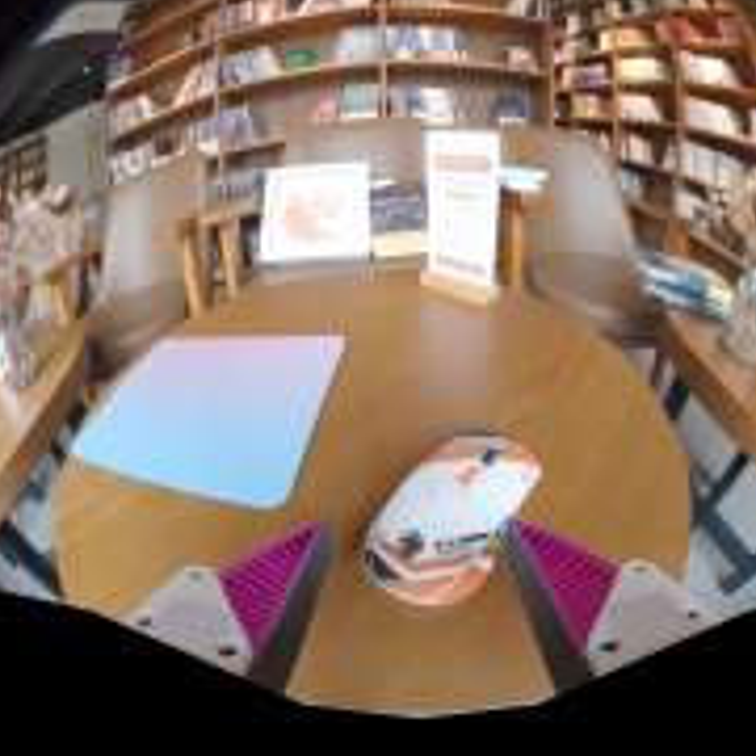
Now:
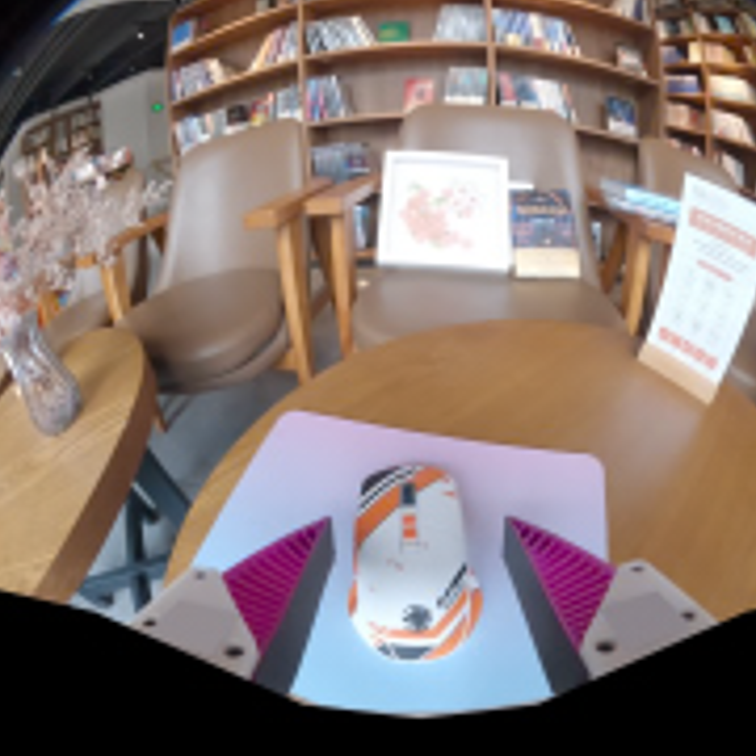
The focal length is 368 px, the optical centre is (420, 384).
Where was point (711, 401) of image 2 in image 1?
[488, 302]
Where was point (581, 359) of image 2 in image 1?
[368, 289]
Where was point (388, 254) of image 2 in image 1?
[269, 253]
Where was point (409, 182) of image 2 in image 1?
[287, 193]
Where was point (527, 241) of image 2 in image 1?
[384, 229]
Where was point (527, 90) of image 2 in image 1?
[417, 100]
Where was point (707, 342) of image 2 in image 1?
[471, 255]
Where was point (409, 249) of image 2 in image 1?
[287, 248]
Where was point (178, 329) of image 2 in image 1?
[110, 329]
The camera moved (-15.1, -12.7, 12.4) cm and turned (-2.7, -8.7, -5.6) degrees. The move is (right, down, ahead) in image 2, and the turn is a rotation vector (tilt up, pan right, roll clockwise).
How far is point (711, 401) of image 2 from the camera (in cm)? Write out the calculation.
Match in image 1: (488, 302)
Lens distortion: too large to triangulate
Depth ≈ 29.8 cm
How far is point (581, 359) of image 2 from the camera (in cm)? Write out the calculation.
Match in image 1: (368, 289)
Lens distortion: too large to triangulate
Depth ≈ 35.6 cm
